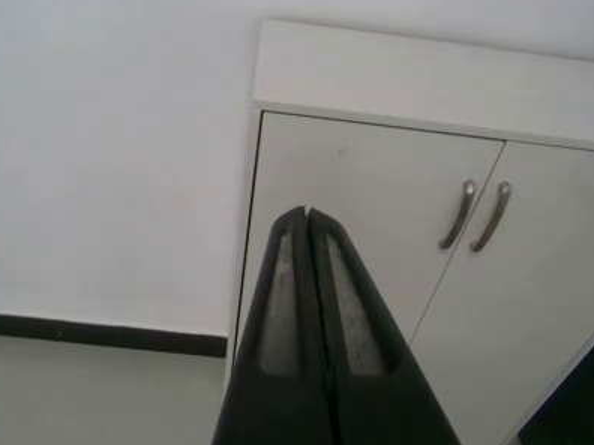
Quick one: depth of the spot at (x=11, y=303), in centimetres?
63.8
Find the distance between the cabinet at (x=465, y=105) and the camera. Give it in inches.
13.1
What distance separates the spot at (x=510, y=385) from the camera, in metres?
0.484
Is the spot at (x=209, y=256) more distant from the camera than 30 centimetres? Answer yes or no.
yes
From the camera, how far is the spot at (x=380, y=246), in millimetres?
364
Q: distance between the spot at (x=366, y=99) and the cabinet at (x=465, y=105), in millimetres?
71
